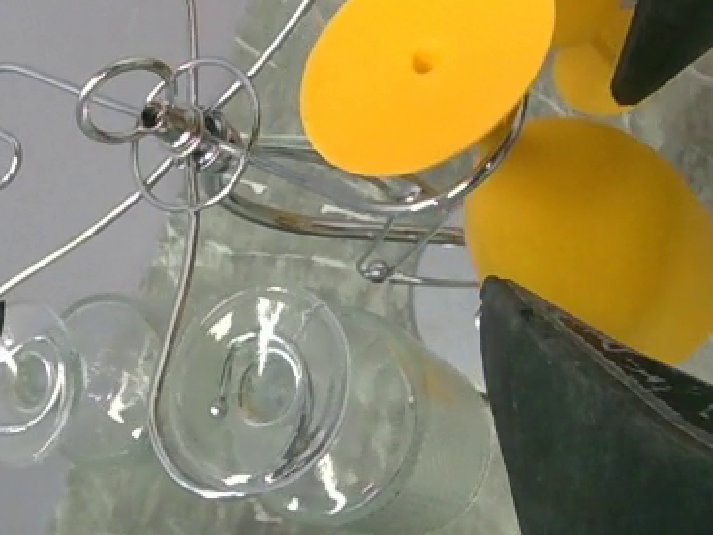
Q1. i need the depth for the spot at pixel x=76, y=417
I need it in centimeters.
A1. roughly 28.5 centimetres

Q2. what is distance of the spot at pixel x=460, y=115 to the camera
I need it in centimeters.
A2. roughly 21.2 centimetres

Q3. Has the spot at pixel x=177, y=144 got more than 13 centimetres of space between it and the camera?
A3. yes

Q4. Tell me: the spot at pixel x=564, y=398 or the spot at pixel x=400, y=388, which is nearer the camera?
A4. the spot at pixel x=564, y=398

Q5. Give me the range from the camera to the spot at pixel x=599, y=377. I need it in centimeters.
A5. roughly 10.1 centimetres

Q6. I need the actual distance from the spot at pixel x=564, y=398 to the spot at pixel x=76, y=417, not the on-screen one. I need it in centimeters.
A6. roughly 21.5 centimetres

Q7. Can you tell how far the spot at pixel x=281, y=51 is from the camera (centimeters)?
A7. roughly 70.9 centimetres

